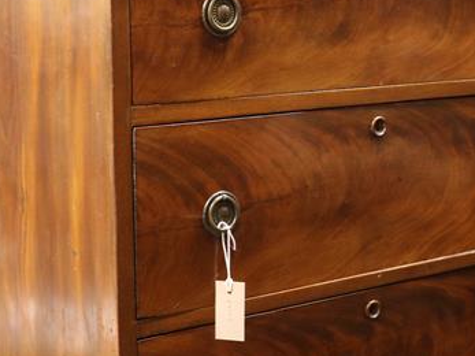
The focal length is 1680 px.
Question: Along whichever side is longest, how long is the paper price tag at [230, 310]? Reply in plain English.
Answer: close to 0.07 m

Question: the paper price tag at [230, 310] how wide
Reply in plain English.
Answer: About 0.03 m, judging by the image.

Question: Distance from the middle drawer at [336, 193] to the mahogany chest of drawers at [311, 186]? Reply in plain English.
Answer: Somewhere around 0.04 m.

